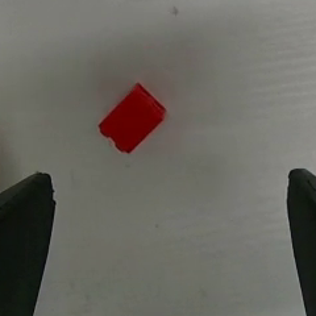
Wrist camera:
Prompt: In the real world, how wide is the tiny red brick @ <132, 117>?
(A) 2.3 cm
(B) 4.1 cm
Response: (A) 2.3 cm

